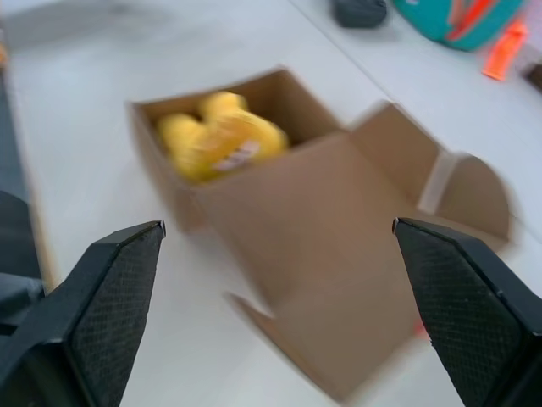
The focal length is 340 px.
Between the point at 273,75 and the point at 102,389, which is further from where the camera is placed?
the point at 273,75

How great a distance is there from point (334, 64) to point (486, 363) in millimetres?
446

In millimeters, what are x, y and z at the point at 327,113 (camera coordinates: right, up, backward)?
(56, 79, -296)

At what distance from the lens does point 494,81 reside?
1.589 ft

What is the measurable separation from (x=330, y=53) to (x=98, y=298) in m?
0.475

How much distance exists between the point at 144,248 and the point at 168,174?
141 mm

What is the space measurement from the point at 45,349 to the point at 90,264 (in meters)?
0.019

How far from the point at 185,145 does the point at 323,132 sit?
127 mm

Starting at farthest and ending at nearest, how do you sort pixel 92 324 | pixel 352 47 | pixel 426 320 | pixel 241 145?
pixel 352 47, pixel 241 145, pixel 426 320, pixel 92 324

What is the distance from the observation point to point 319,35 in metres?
0.489

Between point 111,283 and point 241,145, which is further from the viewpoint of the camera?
point 241,145

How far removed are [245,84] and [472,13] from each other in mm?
435

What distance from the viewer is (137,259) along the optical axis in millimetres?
82

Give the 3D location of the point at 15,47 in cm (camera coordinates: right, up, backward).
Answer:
(-26.9, 16.8, -36.3)

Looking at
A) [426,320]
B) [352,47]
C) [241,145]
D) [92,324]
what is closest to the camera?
[92,324]

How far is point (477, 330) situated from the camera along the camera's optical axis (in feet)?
0.214

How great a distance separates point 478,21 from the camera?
509mm

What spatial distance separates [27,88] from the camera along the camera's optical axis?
0.331 meters

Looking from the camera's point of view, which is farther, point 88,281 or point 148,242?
point 148,242

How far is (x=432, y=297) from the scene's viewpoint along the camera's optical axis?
8.2 cm

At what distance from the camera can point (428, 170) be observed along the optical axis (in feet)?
0.866

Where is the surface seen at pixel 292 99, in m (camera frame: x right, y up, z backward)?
(0.026, 0.096, -0.314)

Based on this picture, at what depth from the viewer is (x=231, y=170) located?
244 millimetres
